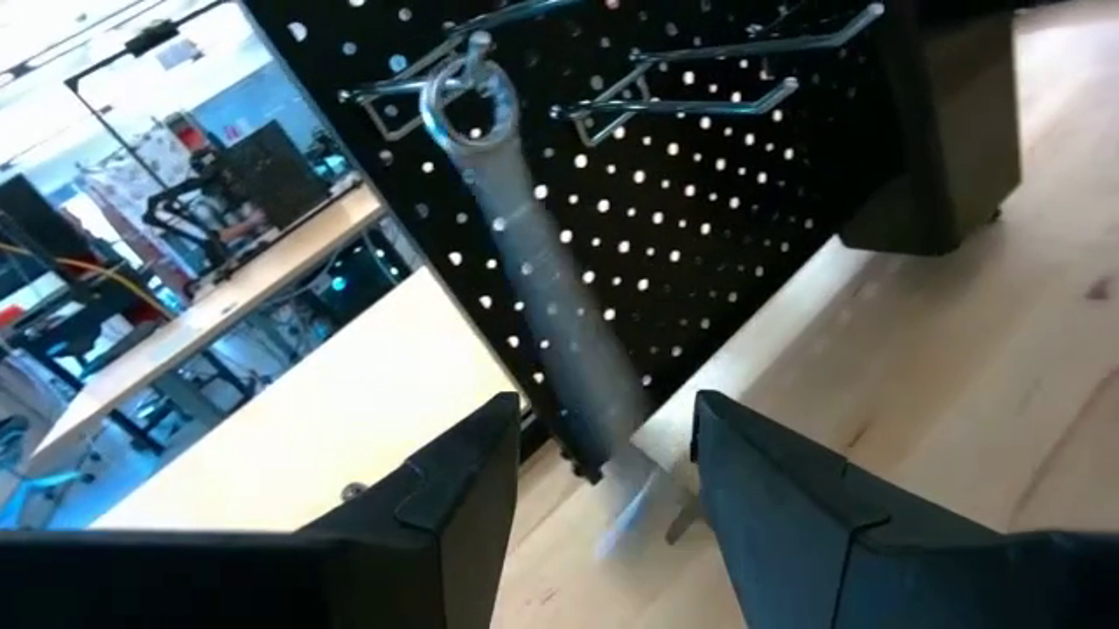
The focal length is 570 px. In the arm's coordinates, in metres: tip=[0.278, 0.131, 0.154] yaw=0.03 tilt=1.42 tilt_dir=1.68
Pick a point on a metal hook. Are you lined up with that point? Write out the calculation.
Metal hook: at (411, 88)
Going straight down, the gripper lands: below the image
Gap right in the image ~ -0.039 m
Gap up in the image ~ 0.133 m
Image right, in the arm's axes = (cos(yaw), sin(yaw)) = (cos(0.03), sin(0.03)) = (1.000, 0.030)
Image up, in the arm's axes = (-sin(yaw), cos(yaw)) = (-0.030, 1.000)
Move = gap right * image right + gap up * image up = -0.039 * (1.000, 0.030) + 0.133 * (-0.030, 1.000) = (-0.043, 0.132) m
Goal = tip + move = (0.278, 0.131) + (-0.043, 0.132) = (0.235, 0.263) m
Distance to move = sqrt((-0.043)**2 + 0.132**2) = 0.139 m
Lined up (within 0.02 m)? 0.139 >= 0.02, so no
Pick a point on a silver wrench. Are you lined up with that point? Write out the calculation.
Silver wrench: at (523, 245)
Going straight down, the gripper lands: below the image
Gap right in the image ~ -0.036 m
Gap up in the image ~ 0.142 m
Image right, in the arm's axes = (cos(yaw), sin(yaw)) = (cos(0.03), sin(0.03)) = (1.000, 0.030)
Image up, in the arm's axes = (-sin(yaw), cos(yaw)) = (-0.030, 1.000)
Move = gap right * image right + gap up * image up = -0.036 * (1.000, 0.030) + 0.142 * (-0.030, 1.000) = (-0.040, 0.141) m
Goal = tip + move = (0.278, 0.131) + (-0.040, 0.141) = (0.238, 0.272) m
Distance to move = sqrt((-0.040)**2 + 0.141**2) = 0.147 m
Lined up (within 0.02 m)? 0.147 >= 0.02, so no
